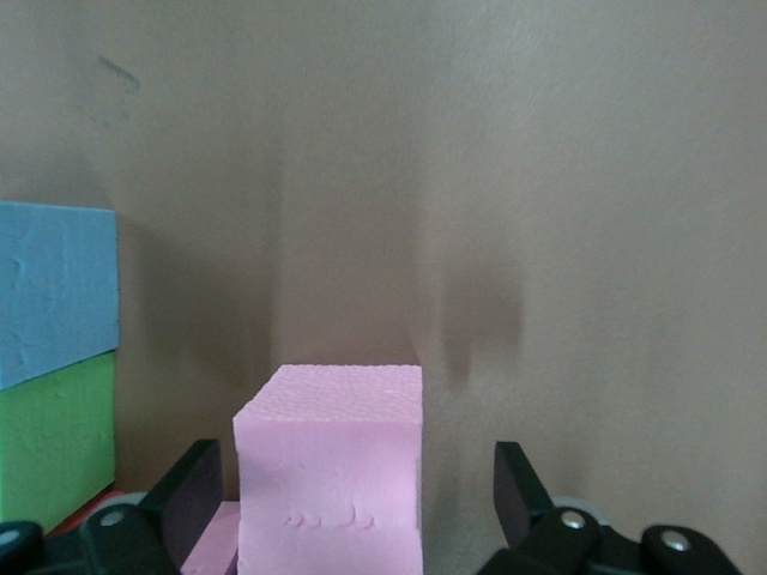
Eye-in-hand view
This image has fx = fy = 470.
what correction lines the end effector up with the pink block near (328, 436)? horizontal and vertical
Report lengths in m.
left by 0.007 m, up by 0.023 m

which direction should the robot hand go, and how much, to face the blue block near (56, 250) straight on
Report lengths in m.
left by 0.108 m, up by 0.077 m

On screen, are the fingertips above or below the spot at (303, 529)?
above

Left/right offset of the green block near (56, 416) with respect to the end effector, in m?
left by 0.115 m

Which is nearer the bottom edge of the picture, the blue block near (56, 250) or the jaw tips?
the jaw tips

